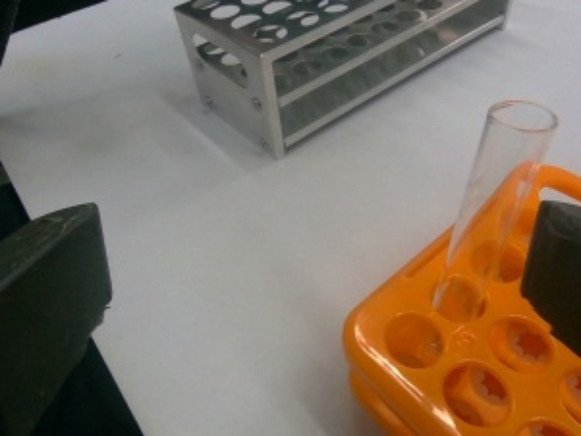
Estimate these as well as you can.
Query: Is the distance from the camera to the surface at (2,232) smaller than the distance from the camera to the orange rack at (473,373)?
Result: Nope.
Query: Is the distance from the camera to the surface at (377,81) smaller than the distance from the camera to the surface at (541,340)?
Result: Nope.
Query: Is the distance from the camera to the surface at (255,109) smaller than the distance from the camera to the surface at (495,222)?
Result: Nope.
